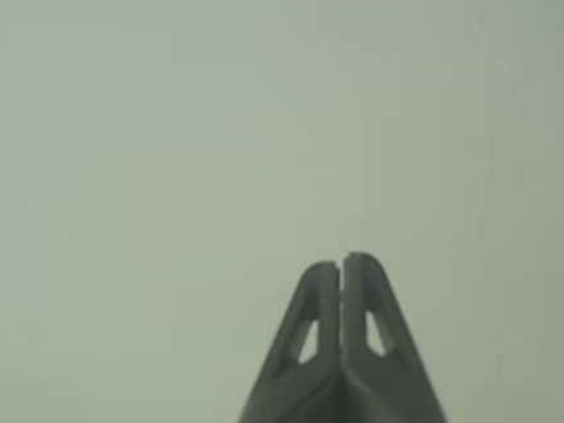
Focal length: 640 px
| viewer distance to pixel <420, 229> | 753 mm. |
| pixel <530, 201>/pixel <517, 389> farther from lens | Pixel <517, 389>. |
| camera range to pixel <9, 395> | 826 mm. |
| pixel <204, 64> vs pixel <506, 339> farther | Pixel <506, 339>. |
